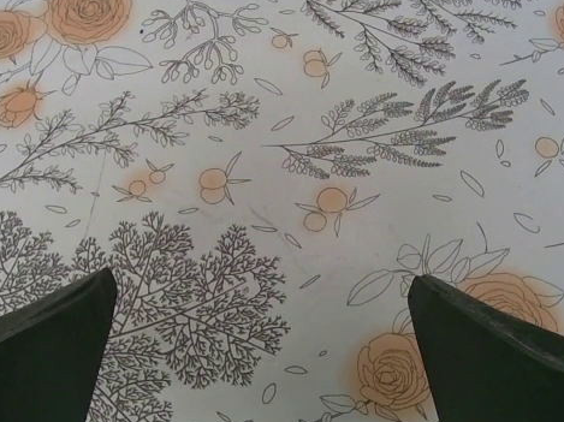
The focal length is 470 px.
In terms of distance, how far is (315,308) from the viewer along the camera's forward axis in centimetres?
17.3

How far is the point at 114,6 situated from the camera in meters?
0.215

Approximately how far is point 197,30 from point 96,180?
0.081 m

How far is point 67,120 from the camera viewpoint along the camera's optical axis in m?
0.197

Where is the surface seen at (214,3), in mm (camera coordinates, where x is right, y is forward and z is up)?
(-31, 215, 94)

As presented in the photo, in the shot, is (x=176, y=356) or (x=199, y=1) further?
(x=199, y=1)

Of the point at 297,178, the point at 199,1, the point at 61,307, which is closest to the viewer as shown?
the point at 61,307

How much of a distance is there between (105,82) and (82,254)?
0.076 metres

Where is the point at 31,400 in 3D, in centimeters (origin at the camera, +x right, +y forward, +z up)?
(-5.2, 9.6, -4.0)

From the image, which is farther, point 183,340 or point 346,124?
point 346,124

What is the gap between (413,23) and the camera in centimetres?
21.1

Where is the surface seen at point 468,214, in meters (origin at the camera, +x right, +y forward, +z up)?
(0.072, 0.184, -0.001)

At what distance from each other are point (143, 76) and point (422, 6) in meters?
0.127

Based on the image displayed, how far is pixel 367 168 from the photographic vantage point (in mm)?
190

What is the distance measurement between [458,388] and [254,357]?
77mm

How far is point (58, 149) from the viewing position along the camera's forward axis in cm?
19.3

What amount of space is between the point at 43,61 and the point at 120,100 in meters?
0.042

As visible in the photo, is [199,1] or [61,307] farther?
[199,1]

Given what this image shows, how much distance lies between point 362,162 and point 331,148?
0.045 ft

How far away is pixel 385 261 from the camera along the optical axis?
0.178 m

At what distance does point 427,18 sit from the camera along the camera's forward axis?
21.2 cm

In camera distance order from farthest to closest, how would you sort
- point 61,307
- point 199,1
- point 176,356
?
point 199,1 > point 176,356 > point 61,307

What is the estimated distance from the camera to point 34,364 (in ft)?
0.317
